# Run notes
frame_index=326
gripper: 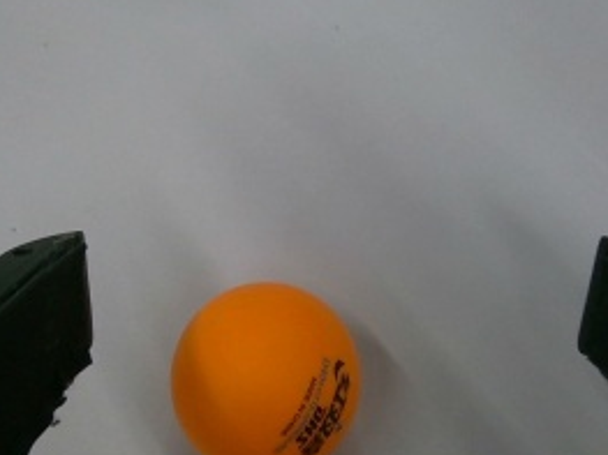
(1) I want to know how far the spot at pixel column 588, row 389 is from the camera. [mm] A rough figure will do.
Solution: 126 millimeters.
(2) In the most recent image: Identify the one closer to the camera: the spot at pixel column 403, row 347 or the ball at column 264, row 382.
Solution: The ball at column 264, row 382.
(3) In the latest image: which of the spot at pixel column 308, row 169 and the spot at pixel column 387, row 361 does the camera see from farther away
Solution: The spot at pixel column 308, row 169.
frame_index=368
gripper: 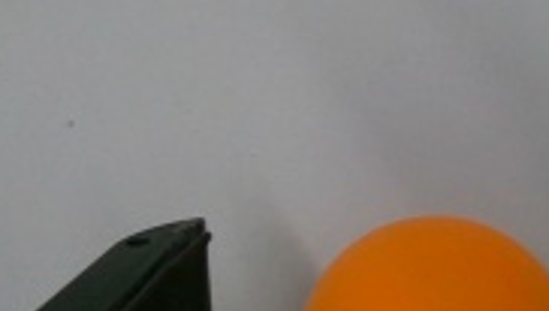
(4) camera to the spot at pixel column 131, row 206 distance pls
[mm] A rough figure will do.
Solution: 132 millimeters.
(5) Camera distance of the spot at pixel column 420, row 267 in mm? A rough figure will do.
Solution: 82 millimeters.
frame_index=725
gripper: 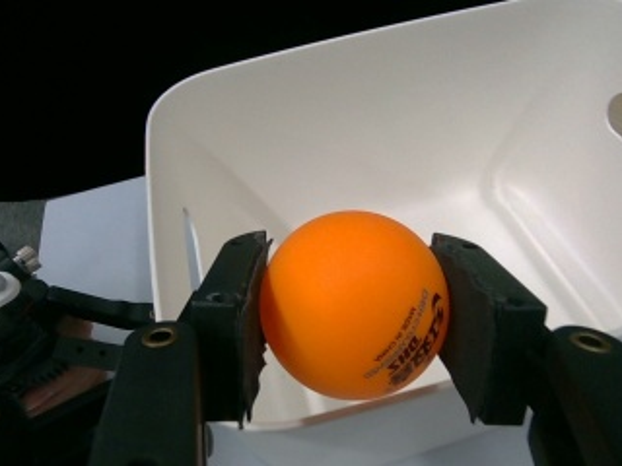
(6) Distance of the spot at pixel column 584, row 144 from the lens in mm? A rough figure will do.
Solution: 268 millimeters.
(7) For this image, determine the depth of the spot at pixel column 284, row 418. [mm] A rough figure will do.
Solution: 241 millimeters.
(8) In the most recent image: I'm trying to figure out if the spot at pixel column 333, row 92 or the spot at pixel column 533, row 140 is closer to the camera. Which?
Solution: The spot at pixel column 333, row 92.
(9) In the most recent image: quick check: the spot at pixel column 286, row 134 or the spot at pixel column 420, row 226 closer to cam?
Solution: The spot at pixel column 286, row 134.
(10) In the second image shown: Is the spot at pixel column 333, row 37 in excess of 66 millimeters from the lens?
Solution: Yes.
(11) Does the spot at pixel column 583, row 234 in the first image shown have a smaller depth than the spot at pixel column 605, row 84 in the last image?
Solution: Yes.
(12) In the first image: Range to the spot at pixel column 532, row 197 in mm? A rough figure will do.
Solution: 149 millimeters.
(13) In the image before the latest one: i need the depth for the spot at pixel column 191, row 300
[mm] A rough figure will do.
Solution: 86 millimeters.
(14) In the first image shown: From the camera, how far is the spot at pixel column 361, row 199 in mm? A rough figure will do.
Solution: 147 millimeters.
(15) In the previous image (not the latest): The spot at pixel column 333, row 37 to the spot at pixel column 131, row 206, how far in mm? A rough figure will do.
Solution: 53 millimeters.
